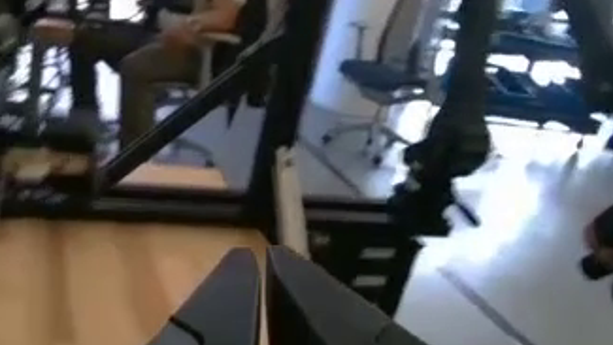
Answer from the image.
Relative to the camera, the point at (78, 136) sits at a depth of 1 ft.
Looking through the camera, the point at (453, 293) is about 9 ft away.
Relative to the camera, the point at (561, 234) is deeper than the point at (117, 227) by 10 ft.
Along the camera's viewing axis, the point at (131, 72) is 8 ft out.
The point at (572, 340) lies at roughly 8 ft from the camera.
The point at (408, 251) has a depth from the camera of 3 ft.
